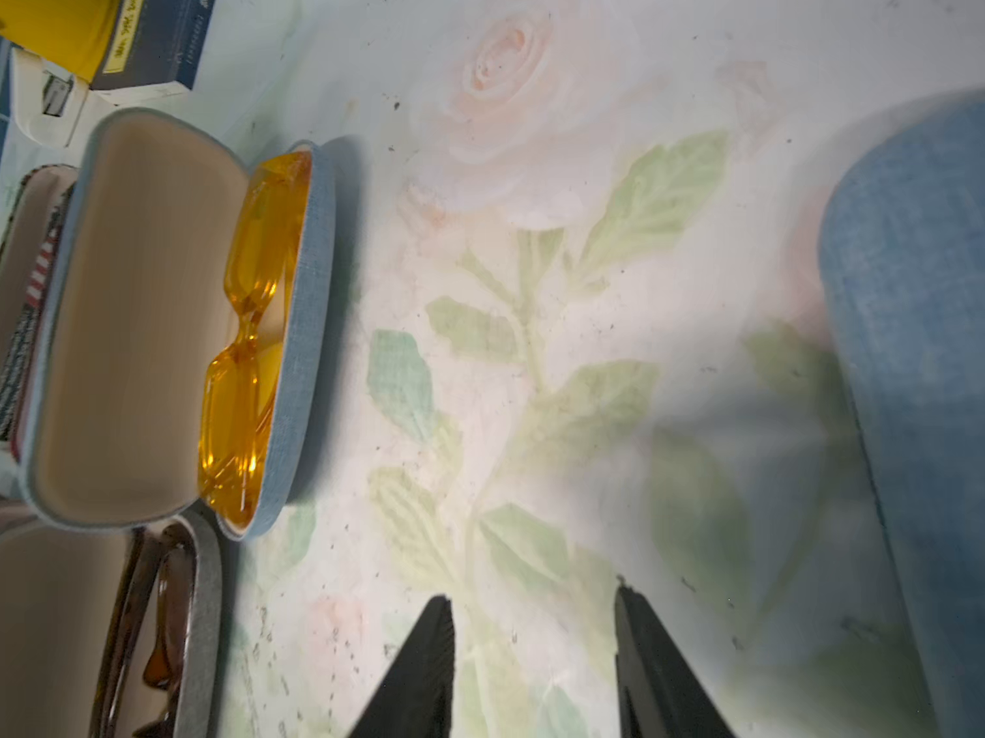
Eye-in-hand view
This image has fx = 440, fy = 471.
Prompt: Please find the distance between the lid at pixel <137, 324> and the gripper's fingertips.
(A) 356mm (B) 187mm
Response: B

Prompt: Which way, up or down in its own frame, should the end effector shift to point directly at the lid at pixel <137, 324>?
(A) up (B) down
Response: A

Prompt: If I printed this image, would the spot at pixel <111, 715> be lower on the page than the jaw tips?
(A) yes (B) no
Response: A

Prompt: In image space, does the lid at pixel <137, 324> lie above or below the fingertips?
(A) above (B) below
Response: A

